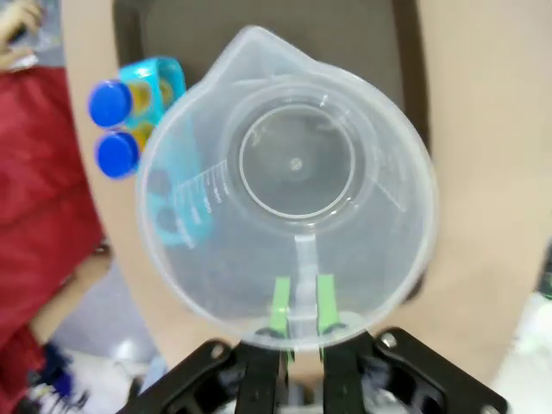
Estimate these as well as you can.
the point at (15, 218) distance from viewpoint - 32cm.
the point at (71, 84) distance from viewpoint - 29cm.
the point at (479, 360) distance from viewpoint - 42cm.
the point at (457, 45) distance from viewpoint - 25cm.
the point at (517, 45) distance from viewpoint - 24cm.
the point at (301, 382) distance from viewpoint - 44cm.
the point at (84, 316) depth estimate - 176cm.
